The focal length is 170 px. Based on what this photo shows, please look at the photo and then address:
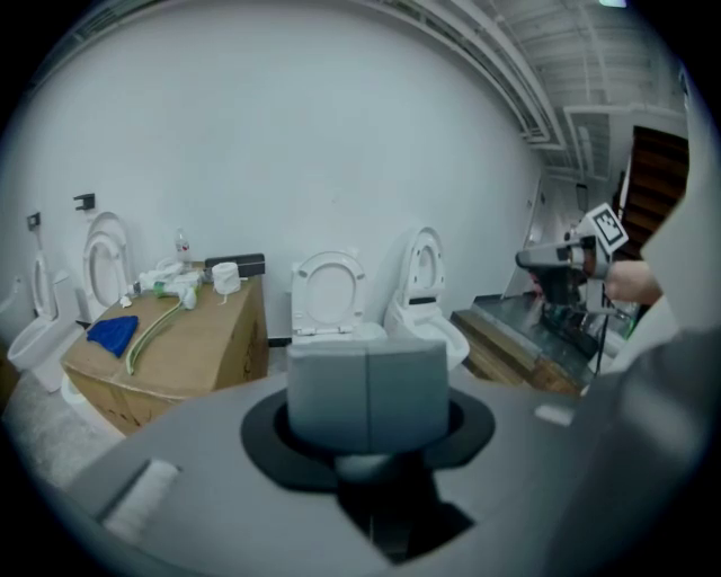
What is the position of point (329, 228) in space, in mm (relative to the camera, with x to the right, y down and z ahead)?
(-195, -322, 958)

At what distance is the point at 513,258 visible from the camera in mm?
1988

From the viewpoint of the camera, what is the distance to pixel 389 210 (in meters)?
1.049

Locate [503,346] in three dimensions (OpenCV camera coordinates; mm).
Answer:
(1366, 620, 1322)

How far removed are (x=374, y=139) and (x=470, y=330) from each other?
1931mm

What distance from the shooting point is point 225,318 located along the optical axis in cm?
44.9

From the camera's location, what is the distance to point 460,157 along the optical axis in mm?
1058

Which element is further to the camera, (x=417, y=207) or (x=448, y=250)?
(x=448, y=250)

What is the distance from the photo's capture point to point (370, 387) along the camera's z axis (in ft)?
0.206

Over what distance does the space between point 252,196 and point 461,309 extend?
2.255 m

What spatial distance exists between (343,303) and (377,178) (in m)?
0.770

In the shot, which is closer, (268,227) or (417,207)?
(268,227)

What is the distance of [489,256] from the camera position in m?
1.701

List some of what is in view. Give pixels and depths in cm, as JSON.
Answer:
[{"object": "toilet", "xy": [328, 294], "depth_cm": 79.3}]

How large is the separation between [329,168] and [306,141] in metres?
0.191

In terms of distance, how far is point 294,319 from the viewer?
0.748 metres

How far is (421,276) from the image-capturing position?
122.7cm

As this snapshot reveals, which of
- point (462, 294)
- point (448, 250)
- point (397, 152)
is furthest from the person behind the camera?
point (462, 294)
